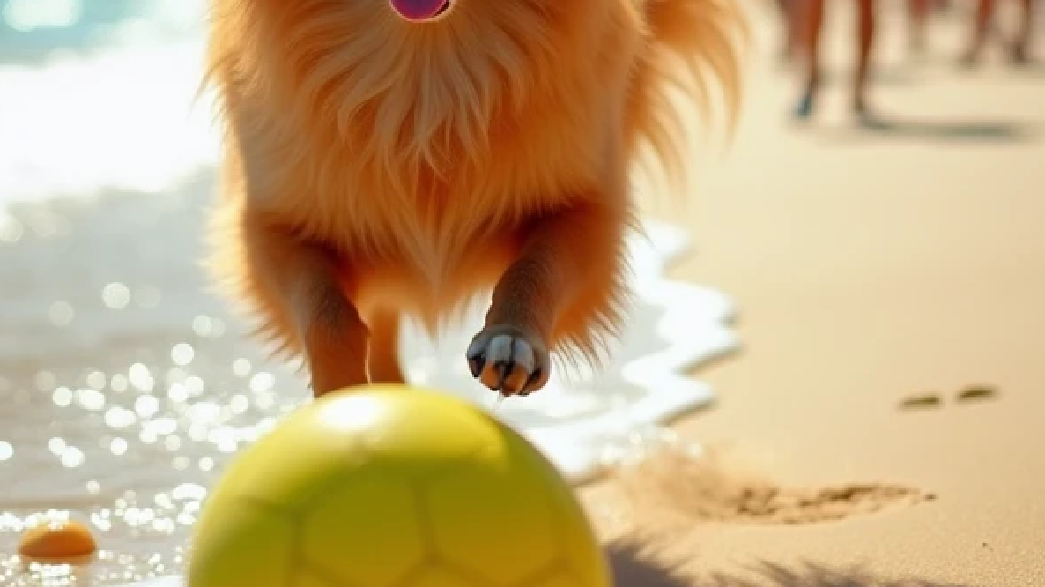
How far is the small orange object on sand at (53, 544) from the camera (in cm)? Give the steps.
Opposite edges: (17, 546), (97, 543)
Real size ≈ 15.8 cm
Apparent size = sqrt((97 - 17)^2 + (546 - 543)^2) = 80 px
Focal length ≈ 1900 px
Depth = focal length * real size / apparent size = 1900 * 15.8 / 80 = 375.2 cm
